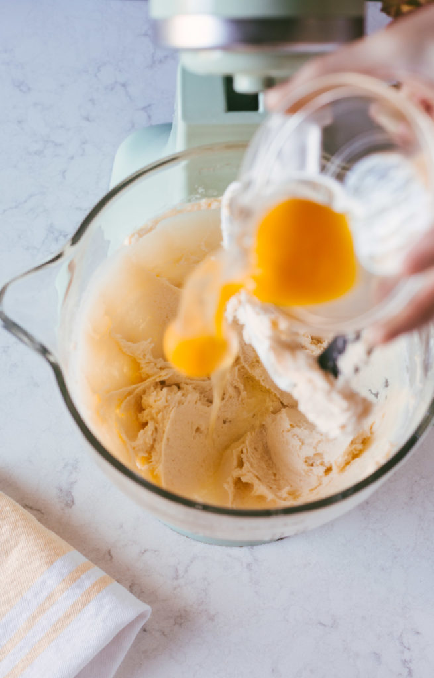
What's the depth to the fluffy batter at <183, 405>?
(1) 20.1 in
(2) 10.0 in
1
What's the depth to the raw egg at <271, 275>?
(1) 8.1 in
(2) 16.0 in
2
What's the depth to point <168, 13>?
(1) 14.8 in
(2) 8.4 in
1
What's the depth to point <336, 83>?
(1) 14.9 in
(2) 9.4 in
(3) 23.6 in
1
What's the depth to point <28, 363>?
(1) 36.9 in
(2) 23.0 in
2
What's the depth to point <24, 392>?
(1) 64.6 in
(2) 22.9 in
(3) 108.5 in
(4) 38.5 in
2
